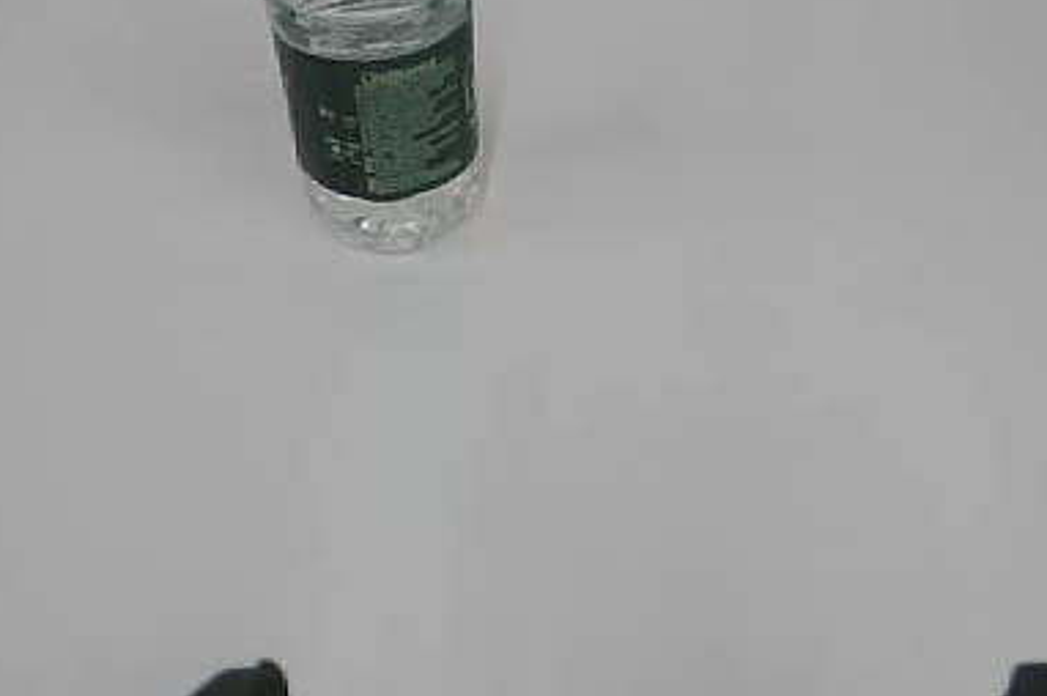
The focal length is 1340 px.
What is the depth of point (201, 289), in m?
0.44
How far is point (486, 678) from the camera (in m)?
0.36
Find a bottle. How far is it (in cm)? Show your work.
Position in the image: (371, 56)
Endpoints: (275, 47), (473, 17)
Apparent size = sqrt((473 - 275)**2 + (47 - 17)**2) = 200 px
Actual size ~ 5.9 cm
Distance from the camera = focal length * actual size / apparent size = 1340 * 5.9 / 200 = 39.5 cm
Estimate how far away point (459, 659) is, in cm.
36.7
